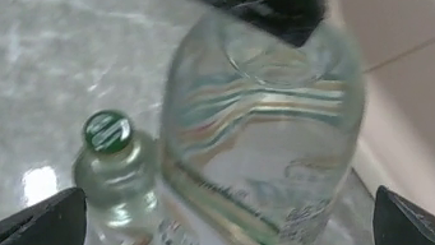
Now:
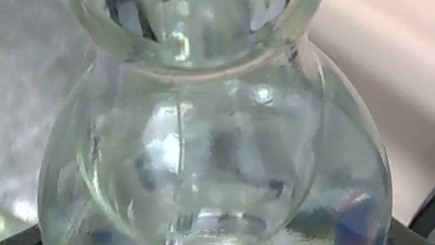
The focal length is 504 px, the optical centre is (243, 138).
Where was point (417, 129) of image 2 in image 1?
out of view
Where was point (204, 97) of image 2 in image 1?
out of view
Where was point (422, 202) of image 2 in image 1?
out of view
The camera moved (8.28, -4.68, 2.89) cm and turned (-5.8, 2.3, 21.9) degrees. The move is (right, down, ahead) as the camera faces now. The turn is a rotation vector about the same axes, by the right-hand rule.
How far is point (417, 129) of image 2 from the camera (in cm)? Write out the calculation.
Match in image 1: out of view, so can't triangulate
Estimated depth: about 40.6 cm
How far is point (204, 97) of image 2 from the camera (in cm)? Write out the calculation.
Match in image 1: out of view, so can't triangulate
Estimated depth: about 7.4 cm
